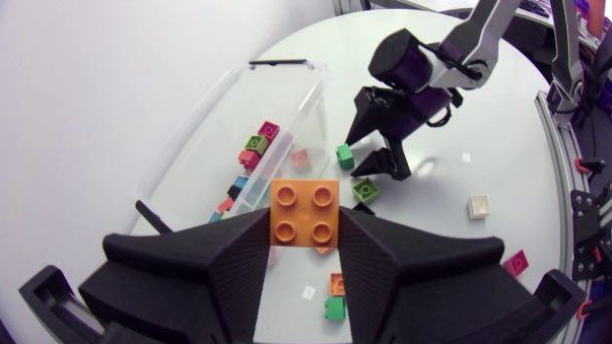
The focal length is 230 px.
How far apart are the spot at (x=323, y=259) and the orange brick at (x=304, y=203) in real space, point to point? It comes to 248 millimetres.
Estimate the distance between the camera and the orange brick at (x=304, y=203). Close to 103 millimetres.
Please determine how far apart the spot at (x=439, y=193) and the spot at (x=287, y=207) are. Straight line: 311 millimetres.
